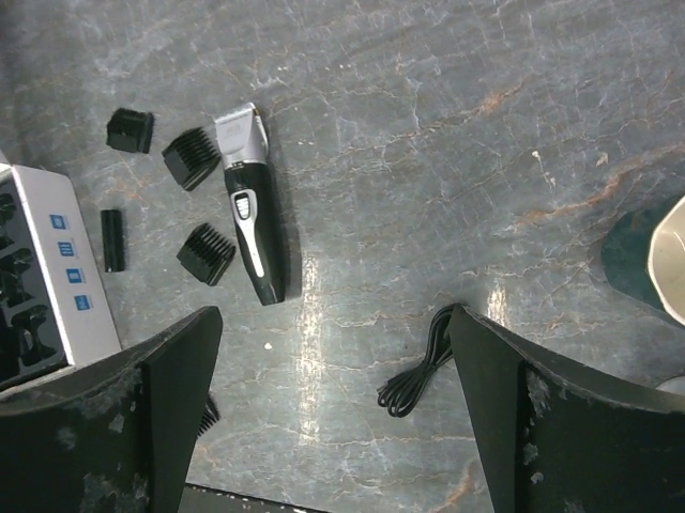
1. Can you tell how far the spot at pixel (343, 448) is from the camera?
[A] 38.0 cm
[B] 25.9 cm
[A] 38.0 cm
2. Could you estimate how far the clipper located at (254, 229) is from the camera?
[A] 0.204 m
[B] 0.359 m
[B] 0.359 m
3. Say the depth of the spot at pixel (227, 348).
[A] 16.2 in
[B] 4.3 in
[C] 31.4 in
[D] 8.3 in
[A] 16.2 in
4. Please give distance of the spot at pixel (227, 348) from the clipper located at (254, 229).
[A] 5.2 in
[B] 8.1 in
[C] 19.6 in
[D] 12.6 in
[A] 5.2 in
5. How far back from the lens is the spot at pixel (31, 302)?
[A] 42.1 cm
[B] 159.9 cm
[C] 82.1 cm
[A] 42.1 cm
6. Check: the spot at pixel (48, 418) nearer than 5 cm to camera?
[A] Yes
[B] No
[B] No
